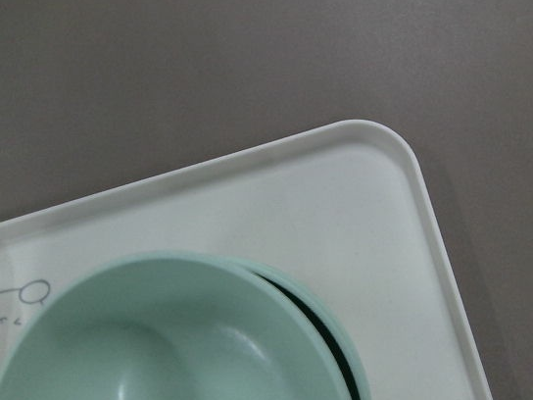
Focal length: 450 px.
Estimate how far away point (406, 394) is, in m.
0.233
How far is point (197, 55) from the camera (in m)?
0.267
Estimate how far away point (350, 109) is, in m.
0.254
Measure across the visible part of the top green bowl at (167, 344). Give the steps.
True span ≈ 13.1 cm
Edges: (19, 344), (324, 344)
Span in the image = 324 - 19 = 305 px
